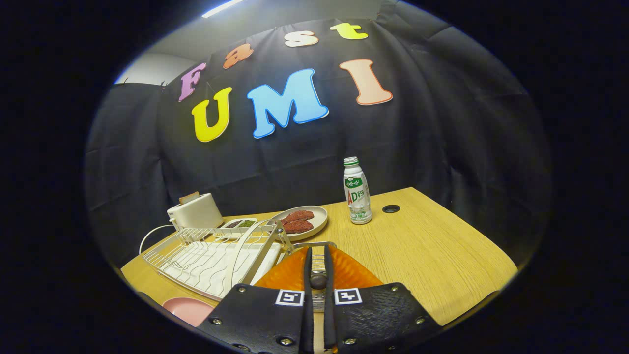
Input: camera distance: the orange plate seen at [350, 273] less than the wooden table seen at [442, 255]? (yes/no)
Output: yes
